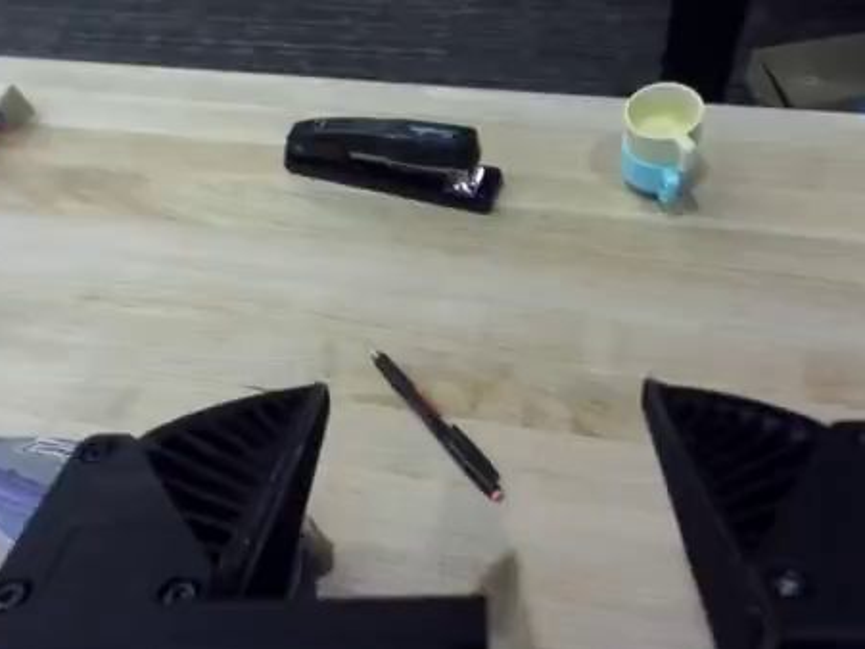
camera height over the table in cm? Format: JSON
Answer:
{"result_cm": 44}
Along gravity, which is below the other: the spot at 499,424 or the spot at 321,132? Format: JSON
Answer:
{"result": "spot at 499,424"}
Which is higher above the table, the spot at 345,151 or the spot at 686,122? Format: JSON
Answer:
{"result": "spot at 686,122"}
